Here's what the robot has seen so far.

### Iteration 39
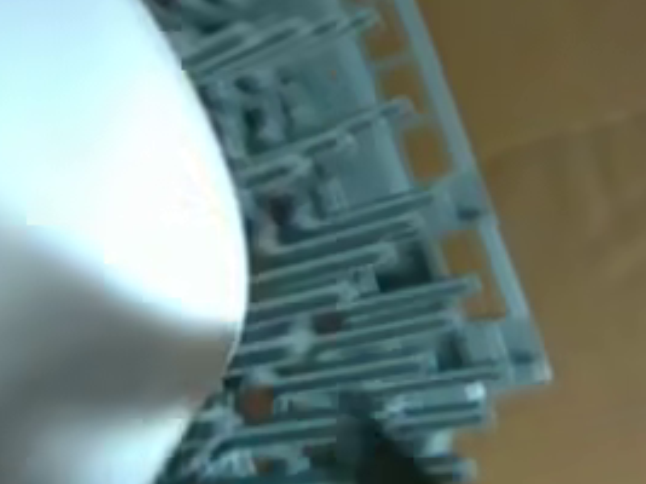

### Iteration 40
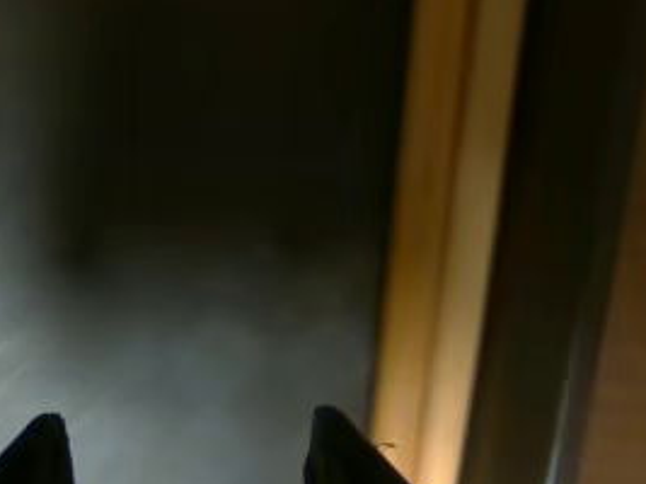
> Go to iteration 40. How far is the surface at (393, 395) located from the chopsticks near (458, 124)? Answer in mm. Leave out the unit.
43
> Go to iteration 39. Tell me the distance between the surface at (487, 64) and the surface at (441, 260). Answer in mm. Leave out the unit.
143
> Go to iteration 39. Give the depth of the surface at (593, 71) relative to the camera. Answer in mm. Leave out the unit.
539
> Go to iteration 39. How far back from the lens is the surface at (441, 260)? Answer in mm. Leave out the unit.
522
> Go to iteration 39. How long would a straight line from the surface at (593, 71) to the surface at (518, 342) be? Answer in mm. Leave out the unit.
181
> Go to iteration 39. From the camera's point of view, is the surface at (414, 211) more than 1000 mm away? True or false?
false
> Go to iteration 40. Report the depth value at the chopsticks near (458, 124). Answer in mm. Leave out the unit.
121
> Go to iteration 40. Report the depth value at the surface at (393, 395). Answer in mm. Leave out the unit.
128
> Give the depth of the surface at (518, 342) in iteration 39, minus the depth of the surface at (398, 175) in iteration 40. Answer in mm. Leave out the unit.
397
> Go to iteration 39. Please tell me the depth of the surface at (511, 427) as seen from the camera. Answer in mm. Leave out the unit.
617
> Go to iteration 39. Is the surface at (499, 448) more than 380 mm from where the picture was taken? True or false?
true
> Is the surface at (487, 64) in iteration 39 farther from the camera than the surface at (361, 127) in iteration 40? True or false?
true
